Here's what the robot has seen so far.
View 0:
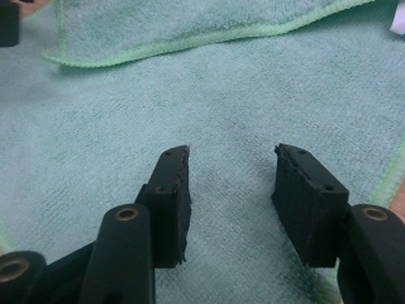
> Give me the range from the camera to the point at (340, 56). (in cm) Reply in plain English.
The distance from the camera to the point at (340, 56) is 13.3 centimetres.
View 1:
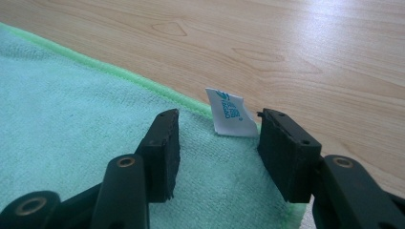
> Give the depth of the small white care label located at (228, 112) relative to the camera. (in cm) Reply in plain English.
The image puts the small white care label located at (228, 112) at a depth of 9.0 centimetres.
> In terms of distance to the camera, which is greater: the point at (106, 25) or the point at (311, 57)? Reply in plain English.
Comparing how far the point at (106, 25) and the point at (311, 57) are from the camera, the farther is the point at (106, 25).
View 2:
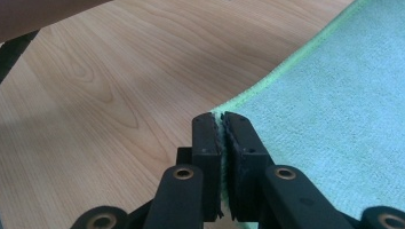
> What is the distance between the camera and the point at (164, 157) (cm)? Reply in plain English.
The camera is separated from the point at (164, 157) by 17.0 centimetres.
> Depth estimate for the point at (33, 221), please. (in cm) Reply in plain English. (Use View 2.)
The point at (33, 221) appears at a camera distance of 14.6 centimetres.
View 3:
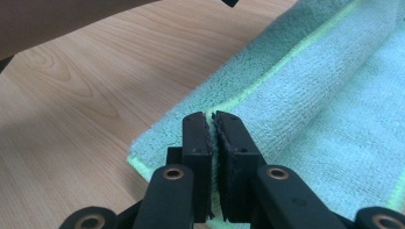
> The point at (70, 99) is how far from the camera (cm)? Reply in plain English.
The point at (70, 99) lies at roughly 21.0 centimetres from the camera.
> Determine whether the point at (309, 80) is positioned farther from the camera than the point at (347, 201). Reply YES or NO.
YES
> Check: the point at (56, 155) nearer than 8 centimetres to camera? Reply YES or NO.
NO
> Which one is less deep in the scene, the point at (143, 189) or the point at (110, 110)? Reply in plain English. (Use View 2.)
Between the point at (143, 189) and the point at (110, 110), the one that comes first in depth is the point at (143, 189).
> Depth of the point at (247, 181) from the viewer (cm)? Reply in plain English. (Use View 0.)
Looking through the camera, the point at (247, 181) is about 9.8 centimetres away.
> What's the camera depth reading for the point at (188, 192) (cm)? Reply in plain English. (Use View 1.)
Measured from the camera, the point at (188, 192) is 8.3 centimetres away.
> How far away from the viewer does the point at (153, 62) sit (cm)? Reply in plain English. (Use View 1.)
The z-distance from the camera to the point at (153, 62) is 14.5 centimetres.
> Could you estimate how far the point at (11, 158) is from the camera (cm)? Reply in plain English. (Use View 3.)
From the lens, the point at (11, 158) is about 17.3 centimetres away.
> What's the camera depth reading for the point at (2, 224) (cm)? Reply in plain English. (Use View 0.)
Looking through the camera, the point at (2, 224) is about 12.4 centimetres away.
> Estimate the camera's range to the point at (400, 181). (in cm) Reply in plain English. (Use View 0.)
The point at (400, 181) has a depth from the camera of 9.5 centimetres.
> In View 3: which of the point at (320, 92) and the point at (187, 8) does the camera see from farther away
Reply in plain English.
Ranking the point at (320, 92) and the point at (187, 8) by depth, the farther comes out as the point at (187, 8).
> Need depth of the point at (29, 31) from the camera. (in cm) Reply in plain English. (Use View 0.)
The camera is separated from the point at (29, 31) by 19.9 centimetres.
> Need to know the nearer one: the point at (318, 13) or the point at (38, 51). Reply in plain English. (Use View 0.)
Looking at the point at (318, 13) and the point at (38, 51), the camera sits closer to the point at (318, 13).
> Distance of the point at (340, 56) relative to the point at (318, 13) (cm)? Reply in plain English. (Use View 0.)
The distance of the point at (318, 13) from the point at (340, 56) is about 3.1 centimetres.
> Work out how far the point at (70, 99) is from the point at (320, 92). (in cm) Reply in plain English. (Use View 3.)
The direct distance between the point at (70, 99) and the point at (320, 92) works out to 19.0 centimetres.
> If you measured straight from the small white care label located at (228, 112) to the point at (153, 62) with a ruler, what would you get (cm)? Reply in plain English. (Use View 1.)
A straight line from the small white care label located at (228, 112) to the point at (153, 62) would be 8.0 centimetres long.
